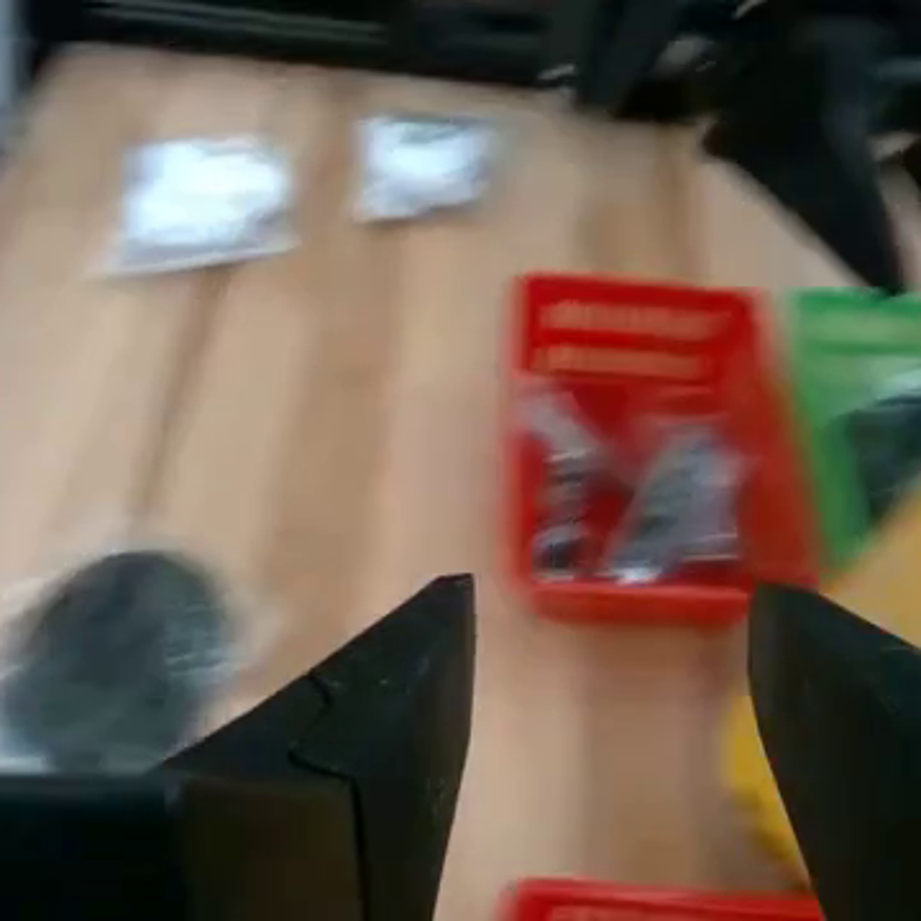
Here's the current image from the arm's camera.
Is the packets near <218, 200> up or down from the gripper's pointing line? Up.
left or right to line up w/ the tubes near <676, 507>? Right.
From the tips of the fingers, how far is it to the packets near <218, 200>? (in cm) 38.8cm.
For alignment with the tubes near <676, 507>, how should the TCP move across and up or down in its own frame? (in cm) 4.9cm right / 8.6cm down.
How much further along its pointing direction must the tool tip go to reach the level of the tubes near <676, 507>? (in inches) 9.0in.
